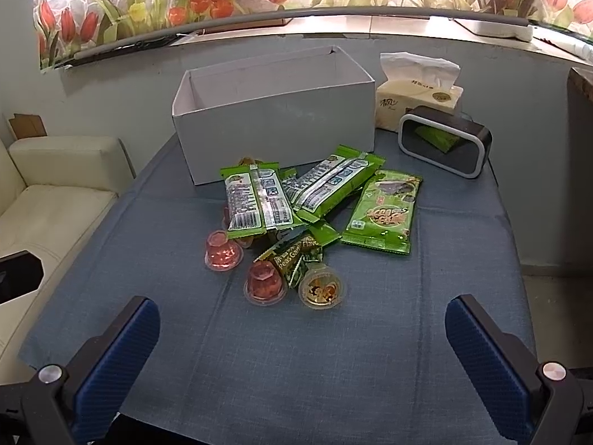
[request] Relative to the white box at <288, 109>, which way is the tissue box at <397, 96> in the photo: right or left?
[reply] right
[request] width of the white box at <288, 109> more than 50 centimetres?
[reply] no
